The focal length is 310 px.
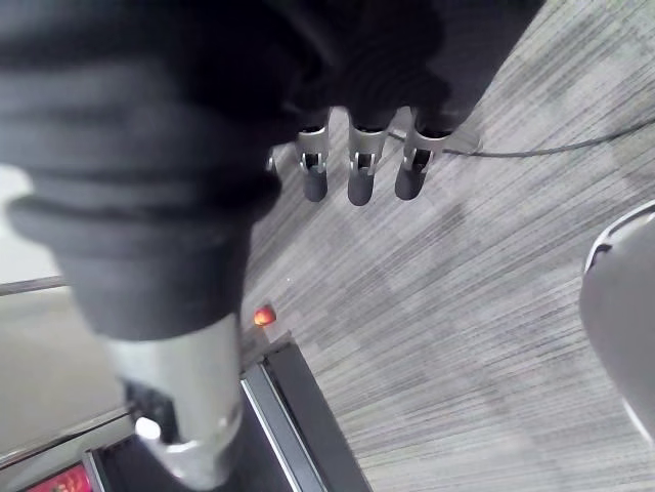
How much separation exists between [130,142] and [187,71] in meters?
0.013

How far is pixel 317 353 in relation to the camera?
0.885 m

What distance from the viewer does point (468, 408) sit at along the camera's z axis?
64.4 cm

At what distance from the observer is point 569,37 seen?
46.4cm

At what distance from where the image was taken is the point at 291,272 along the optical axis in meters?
0.908

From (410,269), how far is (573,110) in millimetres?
380

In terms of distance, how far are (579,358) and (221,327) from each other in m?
0.663

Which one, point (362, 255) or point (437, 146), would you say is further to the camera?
point (362, 255)

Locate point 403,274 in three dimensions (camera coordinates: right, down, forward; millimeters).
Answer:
(190, 37, 694)

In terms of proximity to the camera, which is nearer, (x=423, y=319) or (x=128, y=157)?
(x=128, y=157)

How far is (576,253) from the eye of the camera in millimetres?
502

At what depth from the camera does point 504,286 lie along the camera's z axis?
0.574 meters

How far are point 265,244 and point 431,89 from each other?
2.974ft

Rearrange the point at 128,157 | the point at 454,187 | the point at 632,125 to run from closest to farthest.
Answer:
the point at 128,157, the point at 632,125, the point at 454,187

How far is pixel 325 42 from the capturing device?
0.184ft

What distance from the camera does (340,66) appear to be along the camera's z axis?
0.063 metres

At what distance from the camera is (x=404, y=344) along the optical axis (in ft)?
2.346

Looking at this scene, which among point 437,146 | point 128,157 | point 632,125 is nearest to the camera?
point 128,157

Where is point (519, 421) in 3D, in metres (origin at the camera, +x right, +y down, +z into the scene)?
(0.384, 0.314, 0.588)

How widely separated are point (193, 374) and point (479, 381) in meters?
0.696

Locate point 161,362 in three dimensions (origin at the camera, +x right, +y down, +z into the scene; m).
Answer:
(-0.032, 0.021, 0.063)

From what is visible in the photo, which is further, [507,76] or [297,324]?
[297,324]

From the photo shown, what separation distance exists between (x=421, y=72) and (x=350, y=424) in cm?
92.3
